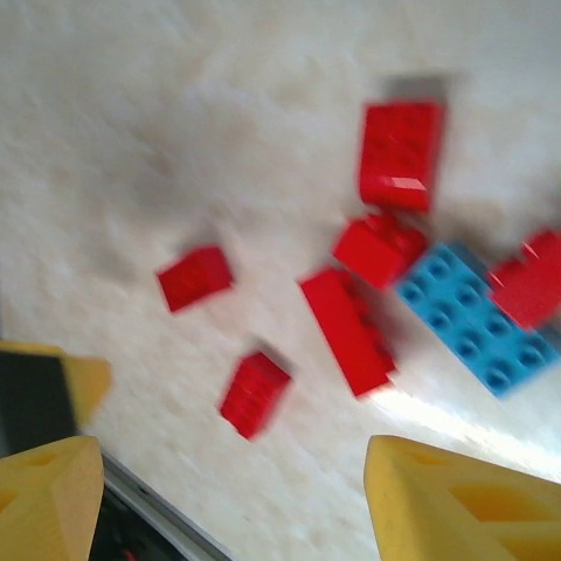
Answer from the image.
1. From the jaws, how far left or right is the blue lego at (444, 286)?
right by 9.2 centimetres
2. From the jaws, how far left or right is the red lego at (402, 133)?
right by 7.4 centimetres
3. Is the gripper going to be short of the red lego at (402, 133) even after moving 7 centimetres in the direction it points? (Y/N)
Y
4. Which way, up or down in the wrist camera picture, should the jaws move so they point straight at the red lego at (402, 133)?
up
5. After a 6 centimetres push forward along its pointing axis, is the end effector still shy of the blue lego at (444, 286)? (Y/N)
Y
